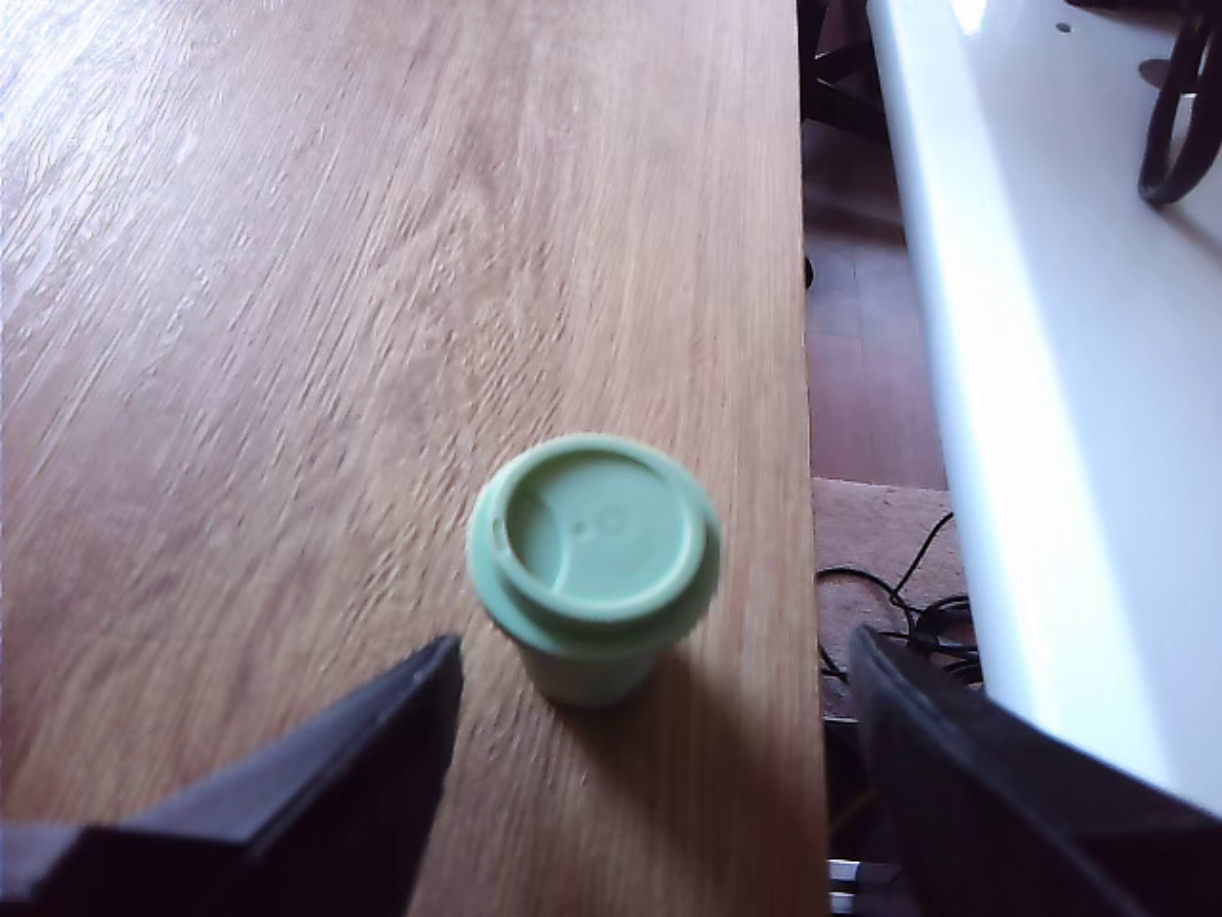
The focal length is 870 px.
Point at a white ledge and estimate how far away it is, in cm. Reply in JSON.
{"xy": [1070, 383], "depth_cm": 19.3}
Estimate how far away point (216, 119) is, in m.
0.234
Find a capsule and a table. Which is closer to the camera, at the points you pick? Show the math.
Capsule: pixel (594, 554), depth ≈ 11.8 cm
Table: pixel (287, 287), depth ≈ 20.0 cm
Compare the depths: 11.8 < 20.0
Closer: capsule
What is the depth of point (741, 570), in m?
0.164
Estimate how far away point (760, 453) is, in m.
0.181
